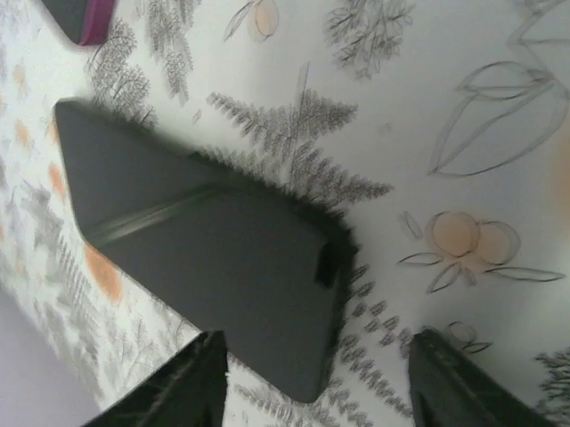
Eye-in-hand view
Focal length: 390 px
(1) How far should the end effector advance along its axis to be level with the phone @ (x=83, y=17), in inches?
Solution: Roughly 3 in.
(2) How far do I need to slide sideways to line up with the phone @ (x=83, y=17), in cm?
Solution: My estimate is 8 cm to the left.
